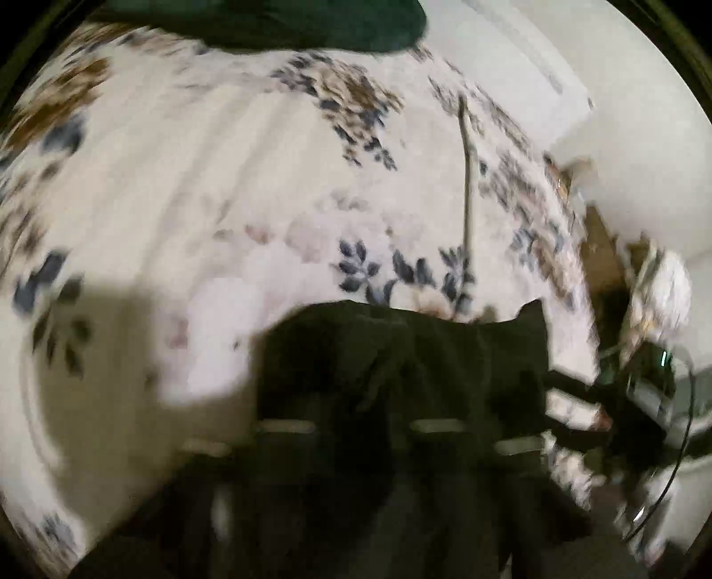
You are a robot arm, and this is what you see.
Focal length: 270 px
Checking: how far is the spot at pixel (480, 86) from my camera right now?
The depth is 78.7cm.

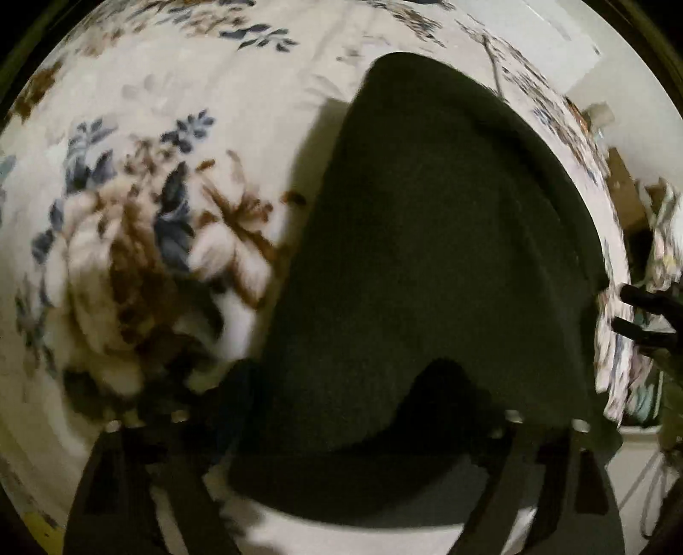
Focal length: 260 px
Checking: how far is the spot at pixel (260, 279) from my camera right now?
The depth is 11.4cm.

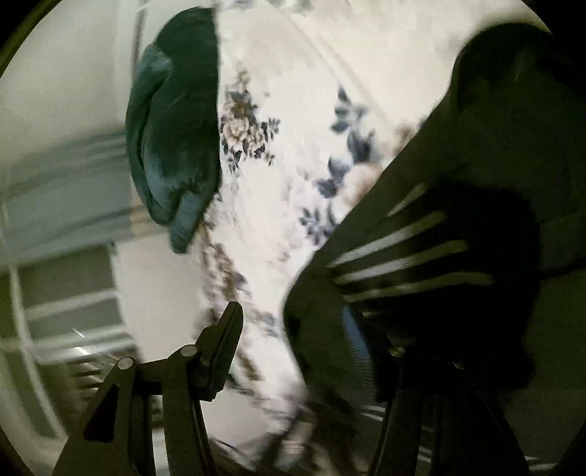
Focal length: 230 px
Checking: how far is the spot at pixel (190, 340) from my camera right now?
The depth is 127.1cm.

